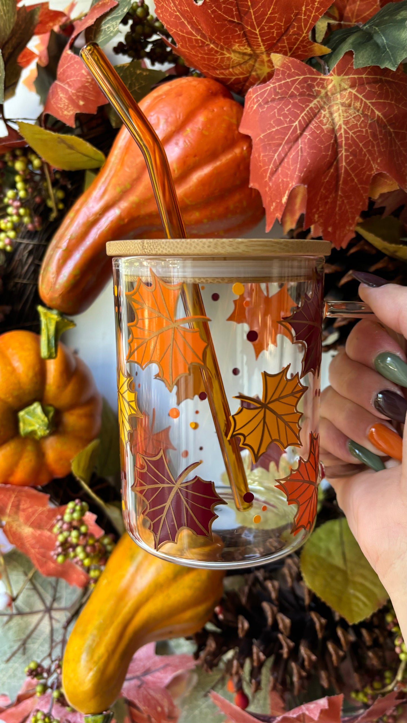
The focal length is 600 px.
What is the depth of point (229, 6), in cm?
24.5
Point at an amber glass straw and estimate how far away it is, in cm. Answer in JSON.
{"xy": [171, 230], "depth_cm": 24.7}
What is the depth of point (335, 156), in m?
0.257
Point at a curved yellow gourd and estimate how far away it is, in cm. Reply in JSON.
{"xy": [132, 620], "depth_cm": 32.1}
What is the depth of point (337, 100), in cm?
25.5
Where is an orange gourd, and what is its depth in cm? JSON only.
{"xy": [132, 198], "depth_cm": 28.7}
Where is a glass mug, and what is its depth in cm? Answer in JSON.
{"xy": [220, 394], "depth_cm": 24.9}
